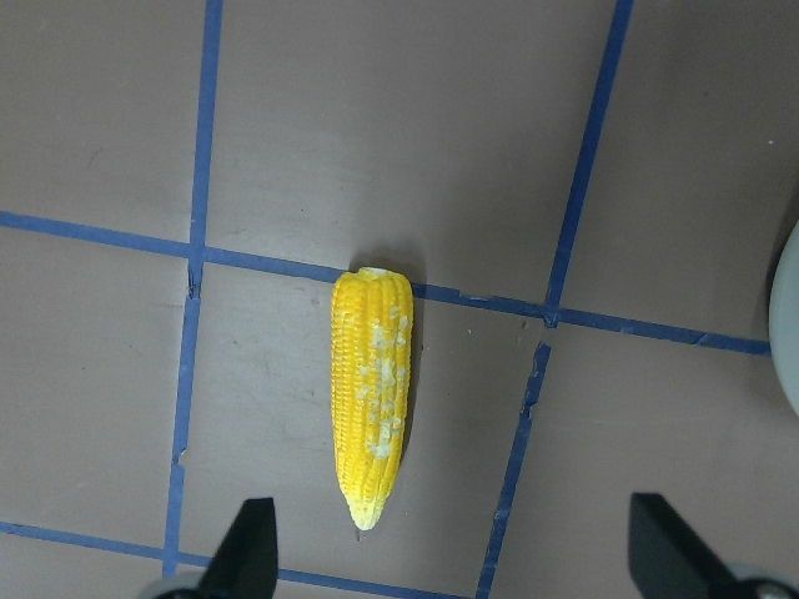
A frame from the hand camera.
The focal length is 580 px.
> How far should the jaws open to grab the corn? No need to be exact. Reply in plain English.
About 5 cm.
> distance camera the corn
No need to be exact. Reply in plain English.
I'd estimate 34 cm.
